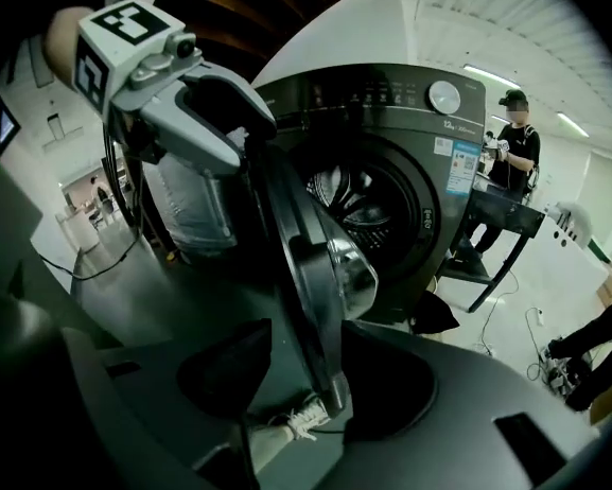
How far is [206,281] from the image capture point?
848 millimetres

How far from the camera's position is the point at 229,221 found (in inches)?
29.18

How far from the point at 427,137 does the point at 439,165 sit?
63 mm

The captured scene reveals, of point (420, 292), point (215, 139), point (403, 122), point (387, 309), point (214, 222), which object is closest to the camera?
point (215, 139)

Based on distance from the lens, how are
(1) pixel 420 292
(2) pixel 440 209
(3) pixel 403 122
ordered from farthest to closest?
(1) pixel 420 292, (2) pixel 440 209, (3) pixel 403 122

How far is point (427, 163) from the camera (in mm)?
260

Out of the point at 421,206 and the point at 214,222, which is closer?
the point at 421,206

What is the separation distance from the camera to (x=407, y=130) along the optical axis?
242mm

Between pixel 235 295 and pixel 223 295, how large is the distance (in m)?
0.075

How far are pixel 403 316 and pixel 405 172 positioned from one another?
56.0cm

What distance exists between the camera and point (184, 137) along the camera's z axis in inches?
3.49

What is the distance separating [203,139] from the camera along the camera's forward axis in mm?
97

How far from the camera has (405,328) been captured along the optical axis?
0.628 metres

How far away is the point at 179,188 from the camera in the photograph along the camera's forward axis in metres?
0.618

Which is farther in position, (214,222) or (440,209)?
(214,222)

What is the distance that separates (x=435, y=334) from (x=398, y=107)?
0.881m

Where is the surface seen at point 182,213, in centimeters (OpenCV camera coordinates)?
(-64.1, -16.2, 70.5)

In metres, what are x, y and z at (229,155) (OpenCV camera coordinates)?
(-0.061, -0.072, 0.112)

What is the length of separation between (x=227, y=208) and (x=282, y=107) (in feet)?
1.781

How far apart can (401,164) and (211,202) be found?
728 millimetres

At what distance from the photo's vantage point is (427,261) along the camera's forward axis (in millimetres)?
387

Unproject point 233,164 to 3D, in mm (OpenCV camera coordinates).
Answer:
(-59, -65, 116)
